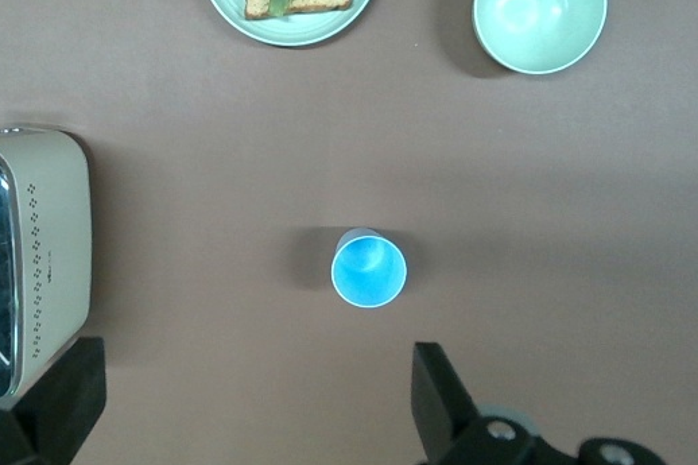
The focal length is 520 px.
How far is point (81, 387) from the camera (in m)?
0.136
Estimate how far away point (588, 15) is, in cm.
54.7
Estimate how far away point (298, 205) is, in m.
0.619
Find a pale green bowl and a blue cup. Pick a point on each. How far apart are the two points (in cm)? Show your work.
Pale green bowl: pixel (541, 2), depth ≈ 57.0 cm
Blue cup: pixel (367, 271), depth ≈ 61.2 cm
Offset in the image plane ≈ 35.6 cm
Depth offset = 61.2 - 57.0 = 4.2 cm
Total distance = √(offset in the image plane² + depth offset²) = √(35.6² + 4.2²) = 35.8 cm
